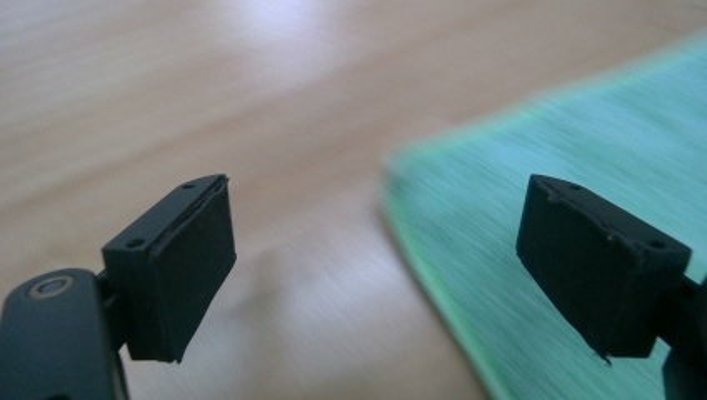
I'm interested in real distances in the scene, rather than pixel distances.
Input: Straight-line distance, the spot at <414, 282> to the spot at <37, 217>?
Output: 13.6 cm
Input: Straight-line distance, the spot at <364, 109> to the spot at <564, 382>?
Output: 11.7 cm
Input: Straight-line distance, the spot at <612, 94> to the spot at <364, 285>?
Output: 13.6 cm
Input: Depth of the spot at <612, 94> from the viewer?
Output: 15.5 cm
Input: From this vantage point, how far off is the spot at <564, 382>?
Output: 10.7 cm
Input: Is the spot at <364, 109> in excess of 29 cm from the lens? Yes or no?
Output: no
